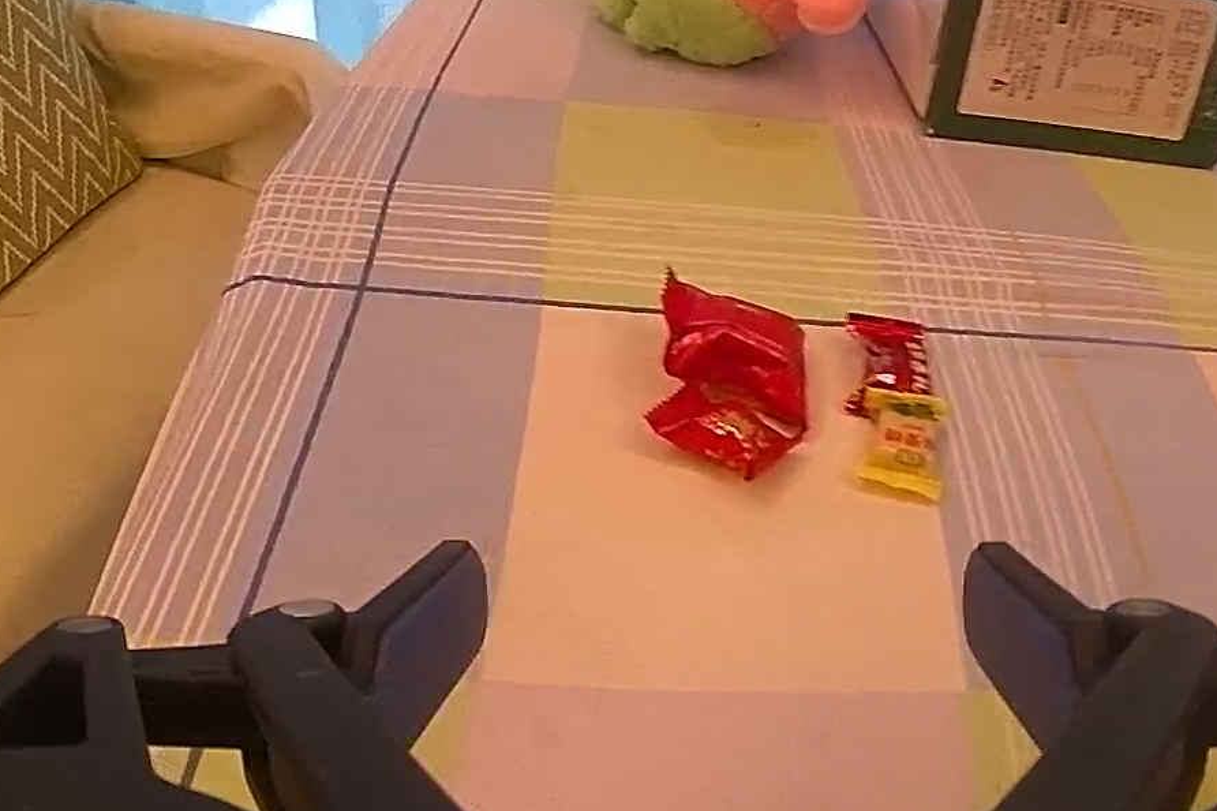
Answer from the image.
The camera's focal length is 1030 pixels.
**Question:** Would the yellow candy at (906, 447) be in the half of this photo touching the neighbouring image if the neighbour went on the left?
**Answer:** No.

**Question:** Would the test x > width / 2 evaluate to true for the red bar?
**Answer:** Yes.

